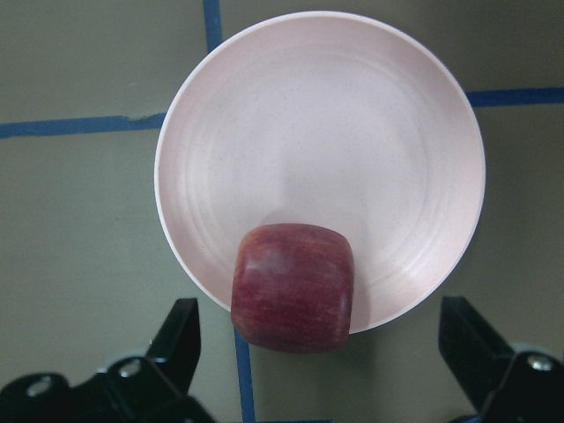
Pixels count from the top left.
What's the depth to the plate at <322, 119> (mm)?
Approx. 248 mm.
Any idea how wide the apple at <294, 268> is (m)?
Approx. 0.061 m.
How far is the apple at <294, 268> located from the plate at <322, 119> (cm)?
Approx. 9.6 cm.
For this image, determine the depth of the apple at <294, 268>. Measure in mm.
Approx. 202 mm.
